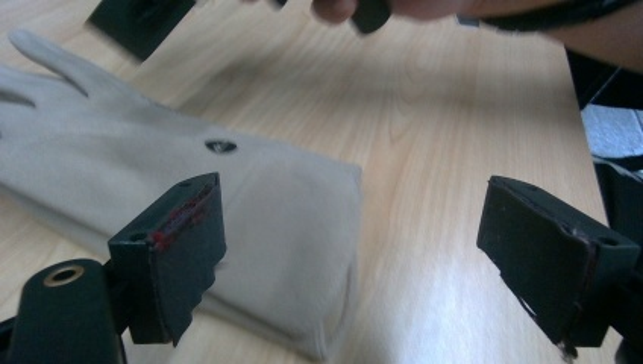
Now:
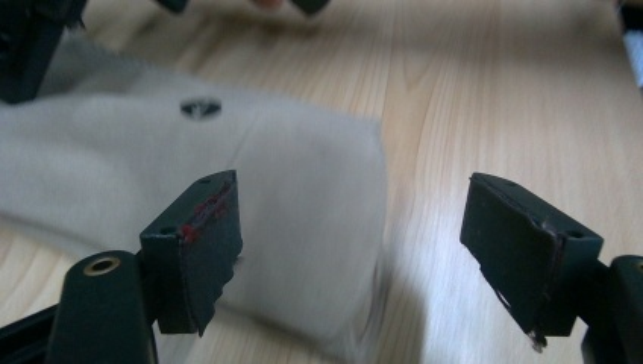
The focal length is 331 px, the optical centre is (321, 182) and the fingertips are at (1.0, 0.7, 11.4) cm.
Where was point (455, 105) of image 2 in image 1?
[430, 159]
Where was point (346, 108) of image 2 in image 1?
[337, 157]
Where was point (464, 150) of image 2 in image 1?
[434, 197]
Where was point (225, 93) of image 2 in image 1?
[240, 137]
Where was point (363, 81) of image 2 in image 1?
[353, 136]
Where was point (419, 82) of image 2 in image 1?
[402, 137]
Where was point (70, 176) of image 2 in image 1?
[114, 187]
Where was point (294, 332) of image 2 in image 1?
[274, 328]
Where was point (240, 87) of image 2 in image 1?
[252, 134]
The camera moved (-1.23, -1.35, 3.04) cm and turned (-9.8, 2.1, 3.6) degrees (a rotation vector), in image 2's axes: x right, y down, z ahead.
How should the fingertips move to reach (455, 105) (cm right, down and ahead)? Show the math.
Same point in image 1: (430, 159)
Lens distortion: small
Corrected for the turn = (430, 159) rotated by (9.8, -2.1, -3.6) degrees = (416, 95)
Parallax in x = 416 - 455 = -39 px
Pixels from centre = 416 - 321 = 95 px
Depth = (focal length * move right - pixels from centre * move ahead) / parallax = (331 * (-1.23) - 95 * 3.04) / (-39) = (-407.13 - 288.8) / (-39) = -695.93 / (-39) = 17.8 cm
Right of the camera = (x - centre x) * depth / focal length = (455 - 321) * 17.8 / 331 = 7.2 cm
Down from the camera = (y - centre y) * depth / focal length = (105 - 182) * 17.8 / 331 = -4.1 cm
From the fingertips = (right, down, depth) - fingertips = (7.2, -4.1, 17.8) - (1.0, 0.7, 11.4) = (6.2, -4.8, 6.4) cm
Between the fingers? no
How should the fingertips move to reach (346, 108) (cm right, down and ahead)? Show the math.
Same point in image 1: (337, 157)
Lens distortion: small
Corrected for the turn = (337, 157) rotated by (9.8, -2.1, -3.6) degrees = (322, 98)
Parallax in x = 322 - 346 = -24 px
Pixels from centre = 322 - 321 = 1 px
Depth = (focal length * move right - pixels from centre * move ahead) / parallax = (331 * (-1.23) - 1 * 3.04) / (-24) = (-407.13 - 3.04) / (-24) = -410.17 / (-24) = 17.1 cm
Right of the camera = (x - centre x) * depth / focal length = (346 - 321) * 17.1 / 331 = 1.3 cm
Down from the camera = (y - centre y) * depth / focal length = (108 - 182) * 17.1 / 331 = -3.8 cm
From the fingertips = (right, down, depth) - fingertips = (1.3, -3.8, 17.1) - (1.0, 0.7, 11.4) = (0.3, -4.5, 5.7) cm
Between the fingers? no
